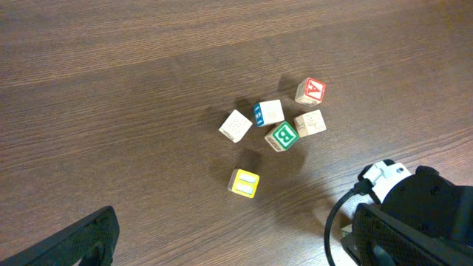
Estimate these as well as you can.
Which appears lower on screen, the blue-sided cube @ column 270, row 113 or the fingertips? The fingertips.
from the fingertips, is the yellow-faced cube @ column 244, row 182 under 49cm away Yes.
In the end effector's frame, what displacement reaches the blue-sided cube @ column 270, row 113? 4.5cm to the right, then 4.8cm down, then 23.8cm forward.
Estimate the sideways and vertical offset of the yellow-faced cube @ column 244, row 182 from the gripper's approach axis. 0.9cm to the right, then 11.9cm down.
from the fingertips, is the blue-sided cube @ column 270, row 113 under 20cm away No.
